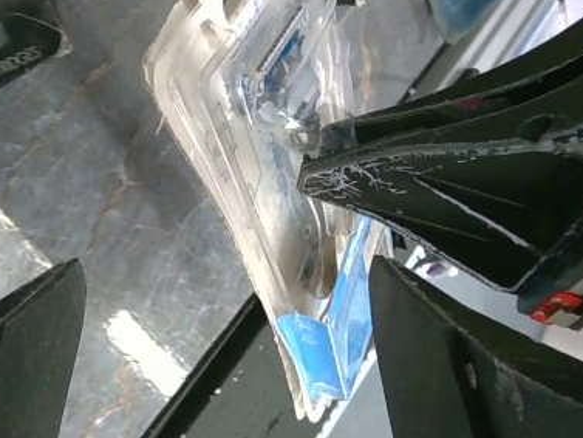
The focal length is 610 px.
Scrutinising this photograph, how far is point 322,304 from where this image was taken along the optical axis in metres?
0.229

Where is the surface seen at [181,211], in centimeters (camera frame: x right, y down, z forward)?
(-5.8, -0.4, 31.5)

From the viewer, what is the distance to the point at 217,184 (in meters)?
0.177

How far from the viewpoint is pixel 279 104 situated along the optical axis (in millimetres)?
189

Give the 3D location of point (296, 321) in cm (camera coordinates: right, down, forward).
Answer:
(0.1, 3.7, 22.1)

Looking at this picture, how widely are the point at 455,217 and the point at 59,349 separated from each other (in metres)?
0.135

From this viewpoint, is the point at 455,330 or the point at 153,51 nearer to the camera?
the point at 455,330

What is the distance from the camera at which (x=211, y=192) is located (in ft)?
0.589

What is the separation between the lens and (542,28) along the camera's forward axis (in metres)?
0.633

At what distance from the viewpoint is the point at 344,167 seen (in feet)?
0.657

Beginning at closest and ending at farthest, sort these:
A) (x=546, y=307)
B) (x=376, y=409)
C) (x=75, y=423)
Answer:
(x=546, y=307) < (x=75, y=423) < (x=376, y=409)

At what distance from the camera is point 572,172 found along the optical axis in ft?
0.587

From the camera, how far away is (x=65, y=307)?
128 mm

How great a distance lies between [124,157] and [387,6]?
235mm

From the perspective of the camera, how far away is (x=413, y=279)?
0.409 feet

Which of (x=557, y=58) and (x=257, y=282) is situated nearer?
(x=557, y=58)

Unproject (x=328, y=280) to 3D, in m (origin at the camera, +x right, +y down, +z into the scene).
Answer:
(0.013, 0.023, 0.233)

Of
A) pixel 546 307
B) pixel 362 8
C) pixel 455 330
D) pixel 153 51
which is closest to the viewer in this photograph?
pixel 455 330

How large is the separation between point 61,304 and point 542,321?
0.148m

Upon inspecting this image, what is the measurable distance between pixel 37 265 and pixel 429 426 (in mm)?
204

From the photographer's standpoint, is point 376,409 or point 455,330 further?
point 376,409

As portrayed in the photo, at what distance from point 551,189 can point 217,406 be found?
0.812 feet

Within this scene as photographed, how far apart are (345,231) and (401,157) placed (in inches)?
2.39
